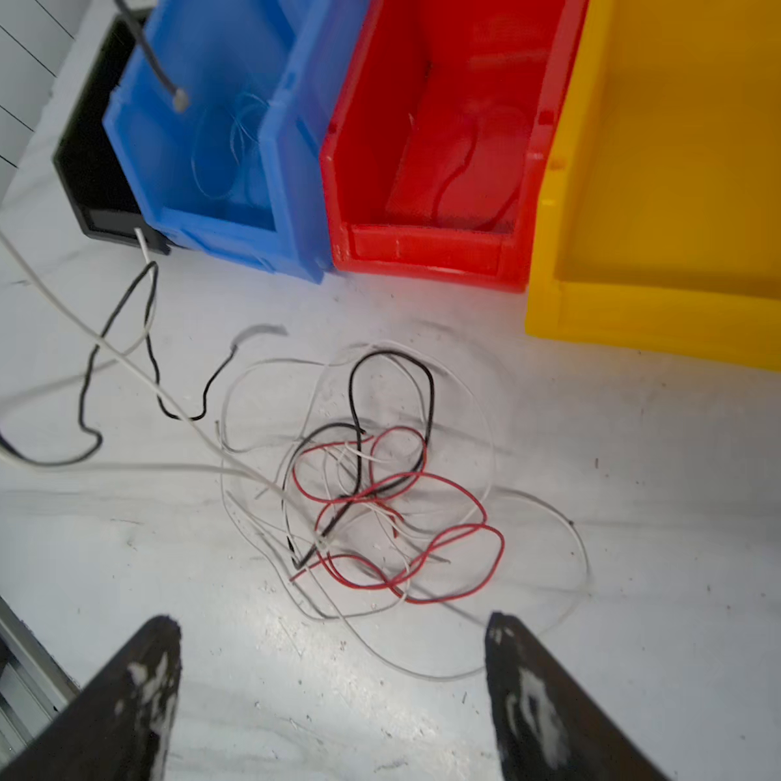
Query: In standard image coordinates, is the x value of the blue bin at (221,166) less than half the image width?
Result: Yes
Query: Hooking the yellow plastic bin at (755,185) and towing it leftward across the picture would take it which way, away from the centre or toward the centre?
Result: Toward the centre
